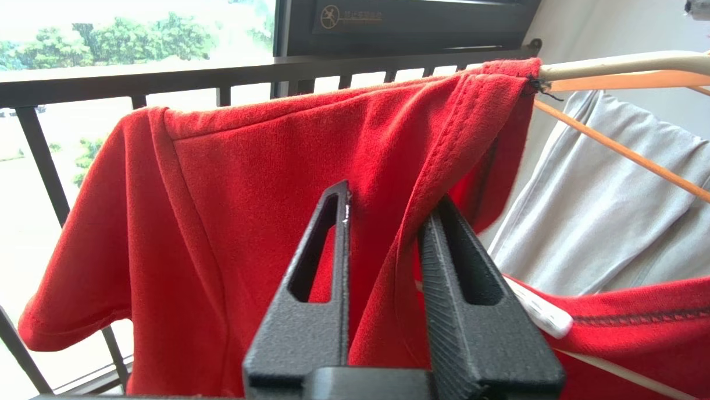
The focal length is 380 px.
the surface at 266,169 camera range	17.2 centimetres
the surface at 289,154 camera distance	16.7 centimetres
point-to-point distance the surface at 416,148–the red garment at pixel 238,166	8.4 centimetres
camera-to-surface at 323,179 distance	16.5 centimetres
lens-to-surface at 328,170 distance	16.3 centimetres
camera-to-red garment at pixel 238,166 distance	17.5 centimetres
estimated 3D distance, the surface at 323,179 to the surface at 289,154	1.9 centimetres
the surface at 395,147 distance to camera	14.1 centimetres
